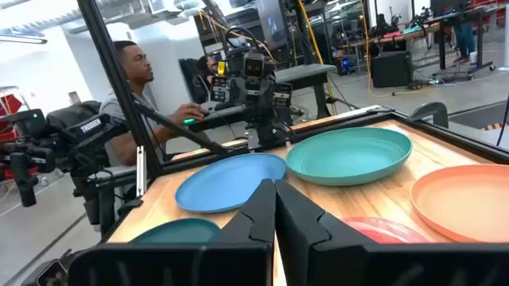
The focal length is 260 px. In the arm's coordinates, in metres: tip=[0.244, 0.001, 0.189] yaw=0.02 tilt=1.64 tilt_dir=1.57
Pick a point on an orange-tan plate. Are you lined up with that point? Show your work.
Orange-tan plate: pixel (460, 194)
Spot straight below the gripper: below the image
Offset right in the image: about 0.256 m
Offset up in the image: about 0.239 m
Image right, in the arm's axes = (cos(yaw), sin(yaw)) = (cos(0.02), sin(0.02)) = (1.000, 0.020)
Image up, in the arm's axes = (-sin(yaw), cos(yaw)) = (-0.020, 1.000)
Move = offset right * image right + offset up * image up = 0.256 * (1.000, 0.020) + 0.239 * (-0.020, 1.000) = (0.251, 0.244) m
Target = tip + move = (0.244, 0.001) + (0.251, 0.244) = (0.495, 0.245) m
Length of the move = sqrt(0.251^2 + 0.244^2) = 0.350 m
Lined up (within 0.02 m)? 0.350 >= 0.02, so no
